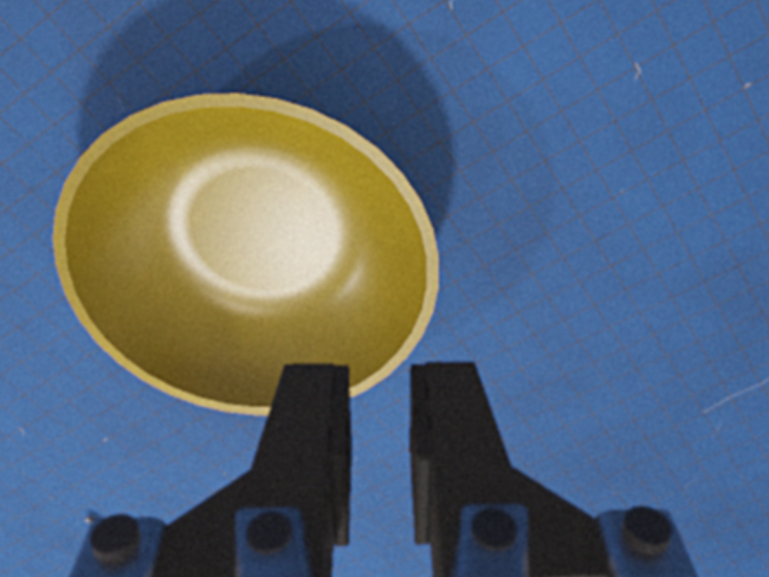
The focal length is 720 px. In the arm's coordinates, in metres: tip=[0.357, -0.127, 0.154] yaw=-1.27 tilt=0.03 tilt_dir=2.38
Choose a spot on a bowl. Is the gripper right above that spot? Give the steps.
Bowl: pixel (243, 250)
Where the gripper would land: (387, 110)
Gap right in the picture ~ -0.043 m
Gap up in the picture ~ -0.042 m
Picture right, in the arm's axes = (cos(yaw), sin(yaw)) = (cos(-1.27), sin(-1.27)) = (0.296, -0.955)
Picture up, in the arm's axes = (-sin(yaw), cos(yaw)) = (0.955, 0.296)
Move = gap right * picture right + gap up * picture up = -0.043 * (0.296, -0.955) + (-0.042) * (0.955, 0.296) = (-0.053, 0.029) m
New position = tip + move = (0.357, -0.127) + (-0.053, 0.029) = (0.304, -0.098) m
Length of the move = sqrt((-0.053)**2 + 0.029**2) = 0.060 m
Lined up (within 0.02 m)? 0.060 >= 0.02, so no
